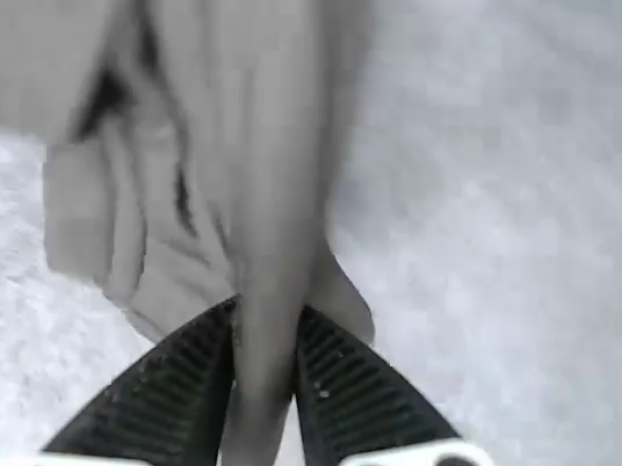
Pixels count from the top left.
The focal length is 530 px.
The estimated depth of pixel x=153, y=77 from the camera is 152 millimetres.
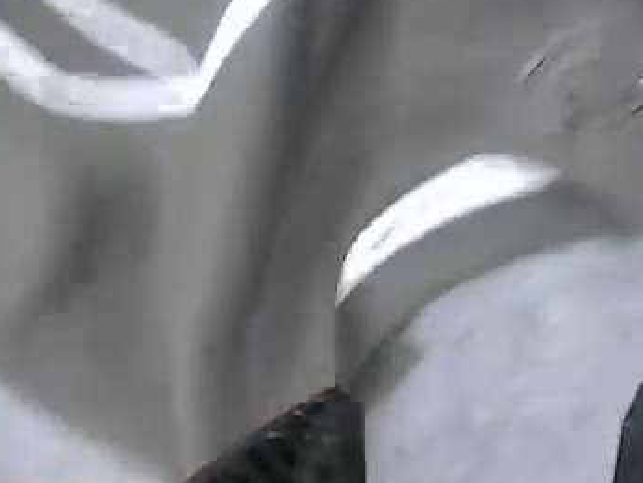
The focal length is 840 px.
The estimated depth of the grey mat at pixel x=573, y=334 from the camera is 217 millimetres.
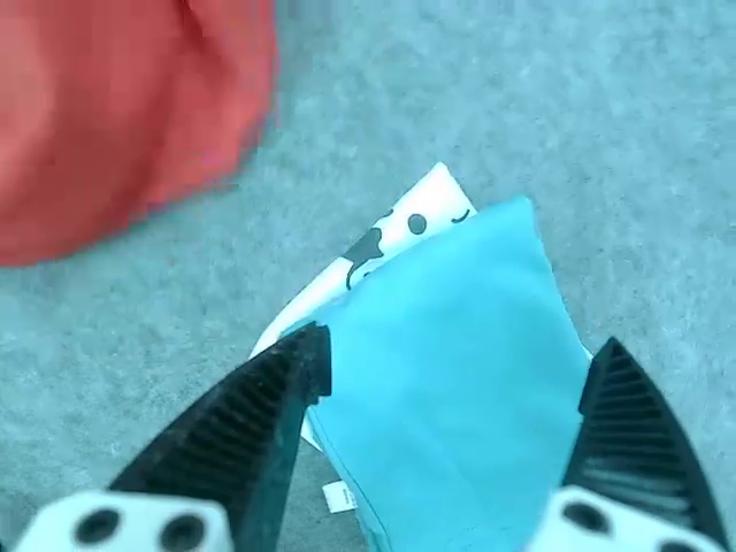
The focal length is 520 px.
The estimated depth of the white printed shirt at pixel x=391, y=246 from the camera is 247 millimetres.
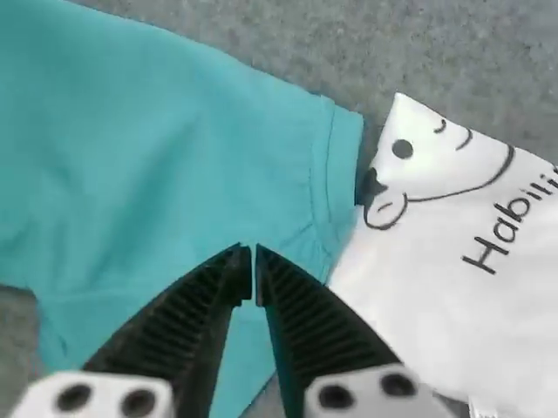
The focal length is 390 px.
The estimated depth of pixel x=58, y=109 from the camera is 204 millimetres.
